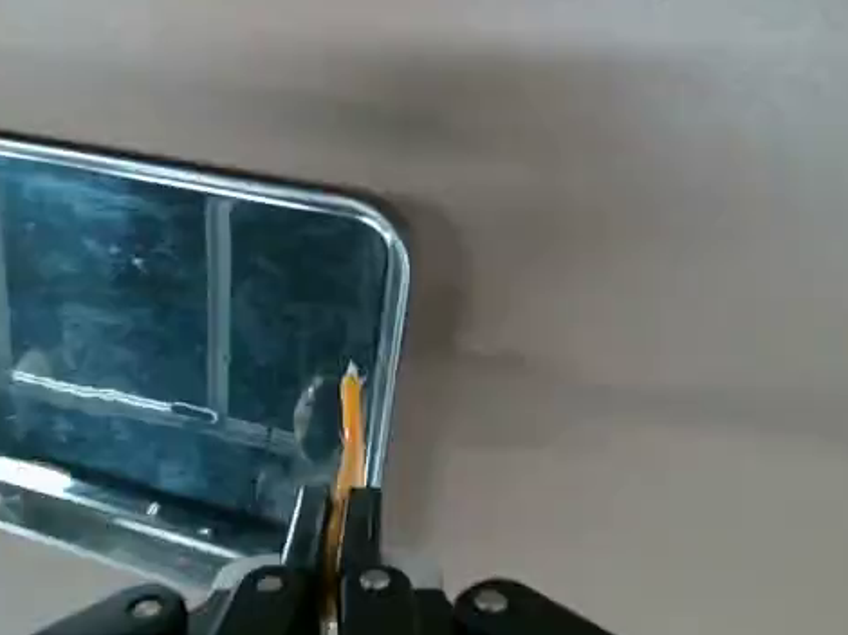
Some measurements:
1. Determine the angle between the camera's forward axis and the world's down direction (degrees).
23
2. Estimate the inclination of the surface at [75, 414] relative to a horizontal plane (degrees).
1
